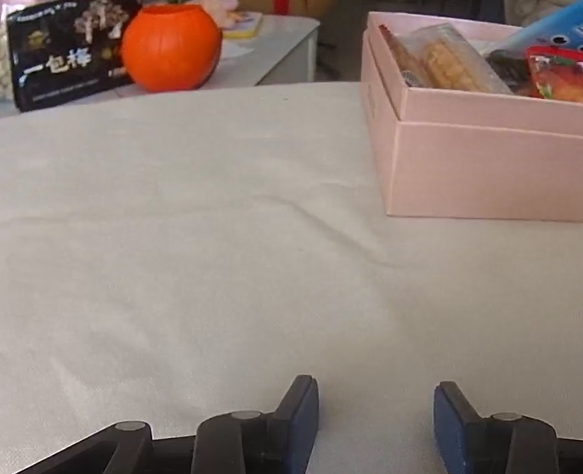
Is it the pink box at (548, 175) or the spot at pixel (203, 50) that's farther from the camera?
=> The spot at pixel (203, 50)
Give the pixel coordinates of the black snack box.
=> (70, 49)
